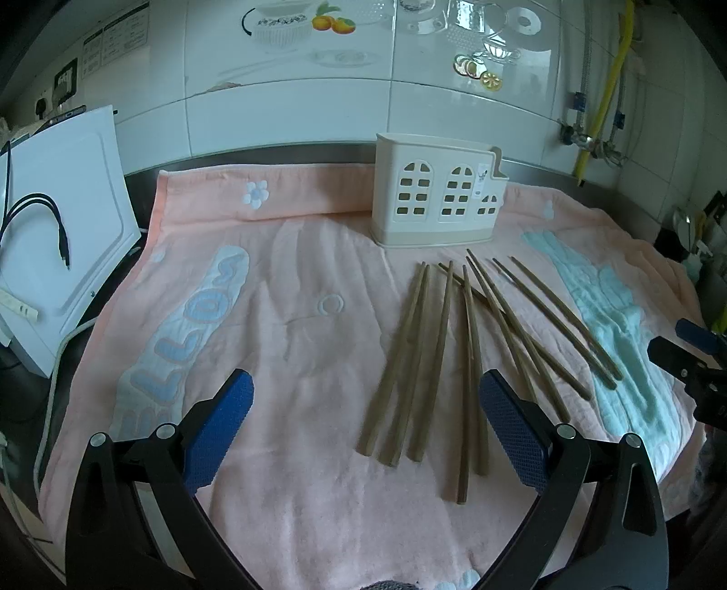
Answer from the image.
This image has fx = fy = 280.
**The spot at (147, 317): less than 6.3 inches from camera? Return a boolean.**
false

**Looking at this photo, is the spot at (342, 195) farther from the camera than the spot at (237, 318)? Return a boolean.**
true

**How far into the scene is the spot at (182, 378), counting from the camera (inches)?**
approx. 7.8 inches

